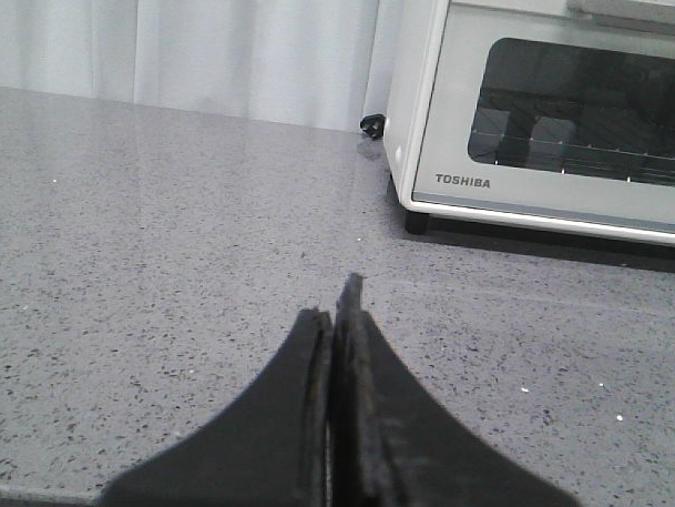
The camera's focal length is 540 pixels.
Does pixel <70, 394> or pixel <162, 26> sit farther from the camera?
pixel <162, 26>
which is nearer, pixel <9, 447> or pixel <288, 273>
pixel <9, 447>
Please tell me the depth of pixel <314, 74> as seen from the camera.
74.5 centimeters
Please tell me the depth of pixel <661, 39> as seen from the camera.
35.5 centimeters
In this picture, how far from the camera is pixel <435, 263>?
39.4 centimeters
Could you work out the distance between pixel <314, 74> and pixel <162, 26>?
20.9 centimeters
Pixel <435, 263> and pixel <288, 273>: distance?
11.0 centimeters
